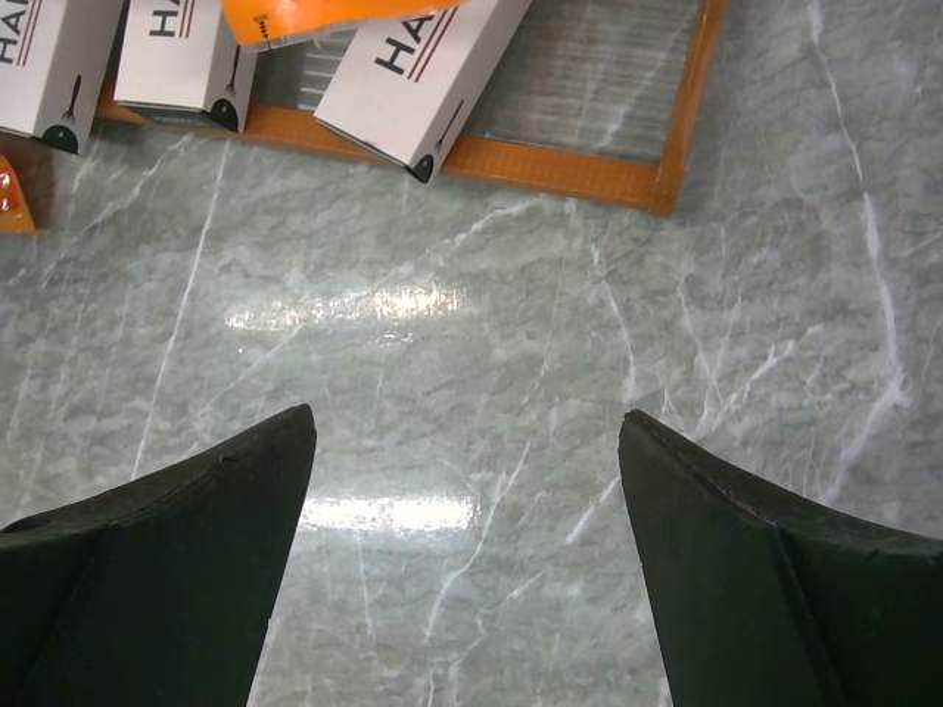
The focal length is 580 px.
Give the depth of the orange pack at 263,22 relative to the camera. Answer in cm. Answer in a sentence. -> In this image, the depth of the orange pack at 263,22 is roughly 14.2 centimeters.
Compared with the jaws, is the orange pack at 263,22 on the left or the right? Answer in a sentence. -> Relative to the end effector, the orange pack at 263,22 falls on the left.
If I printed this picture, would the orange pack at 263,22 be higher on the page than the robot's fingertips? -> Yes.
